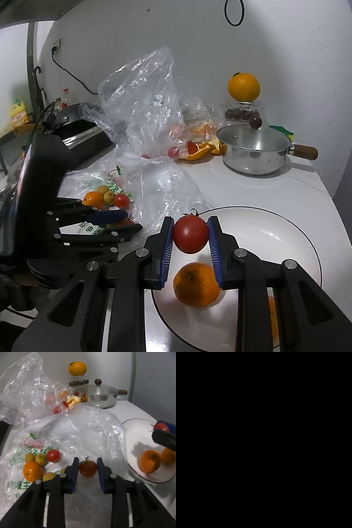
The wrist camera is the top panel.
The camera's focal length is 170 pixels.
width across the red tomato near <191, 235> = 2.6 cm.
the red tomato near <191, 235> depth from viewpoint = 10.4 cm.
